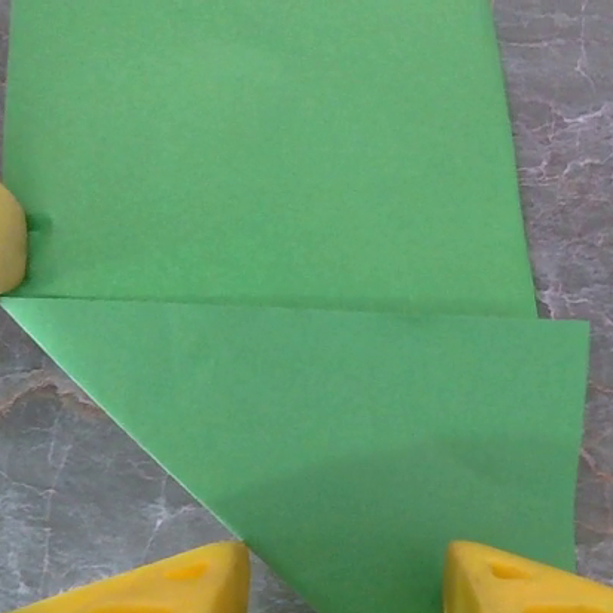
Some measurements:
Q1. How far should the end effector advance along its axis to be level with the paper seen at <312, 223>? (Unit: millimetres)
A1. 60 millimetres

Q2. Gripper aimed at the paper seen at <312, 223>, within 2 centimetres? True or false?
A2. False

